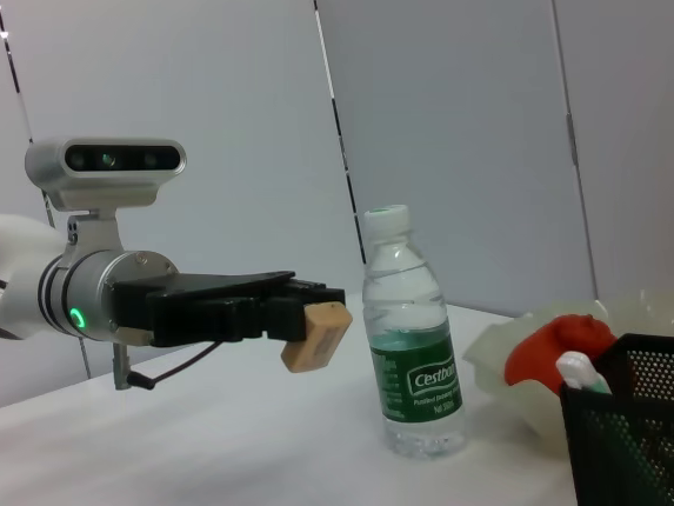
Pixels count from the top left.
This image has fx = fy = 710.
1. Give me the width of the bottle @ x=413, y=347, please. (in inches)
2.3 in
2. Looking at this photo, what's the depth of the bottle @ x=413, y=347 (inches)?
19.5 in
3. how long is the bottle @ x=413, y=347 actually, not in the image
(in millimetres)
180 mm
